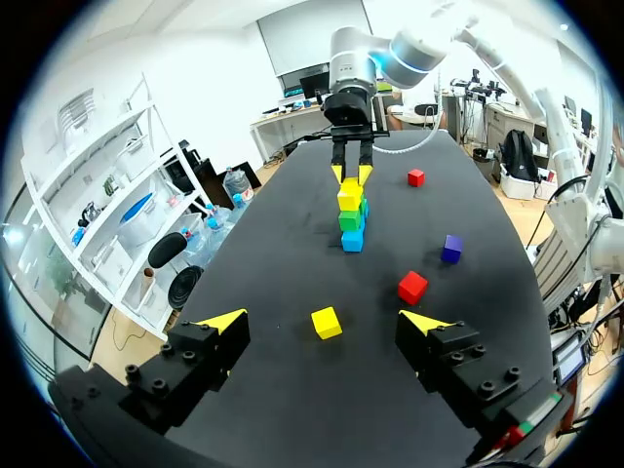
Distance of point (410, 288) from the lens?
The camera is 0.250m from point (410, 288).
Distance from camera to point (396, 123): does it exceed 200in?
no
